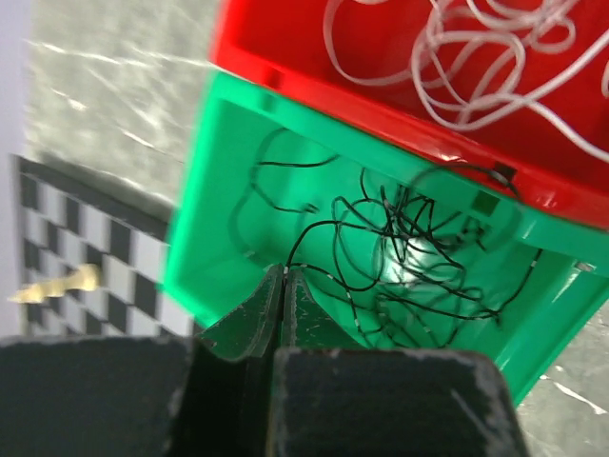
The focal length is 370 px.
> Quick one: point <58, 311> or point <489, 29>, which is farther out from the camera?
point <58, 311>
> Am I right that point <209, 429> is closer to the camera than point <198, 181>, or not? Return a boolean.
true
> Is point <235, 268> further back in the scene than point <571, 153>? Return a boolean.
true
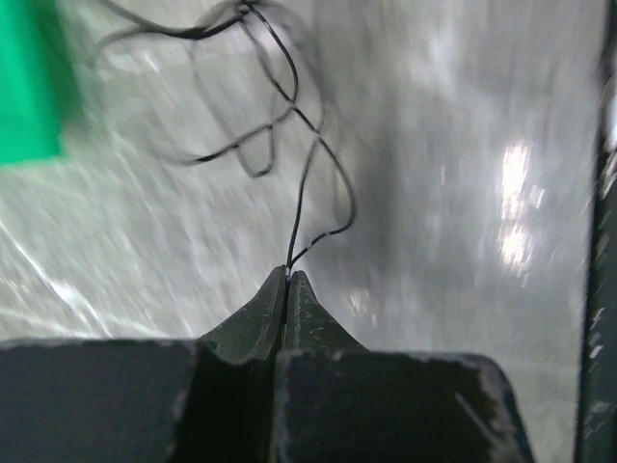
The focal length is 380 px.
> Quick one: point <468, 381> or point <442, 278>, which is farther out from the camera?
point <442, 278>
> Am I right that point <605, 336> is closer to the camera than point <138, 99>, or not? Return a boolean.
true
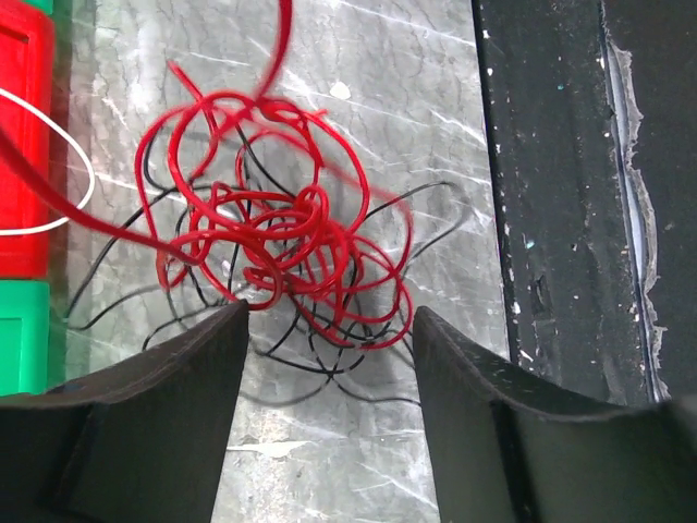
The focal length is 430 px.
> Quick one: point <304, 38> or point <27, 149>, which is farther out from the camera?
point <304, 38>
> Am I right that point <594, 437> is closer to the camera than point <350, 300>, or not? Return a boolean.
true
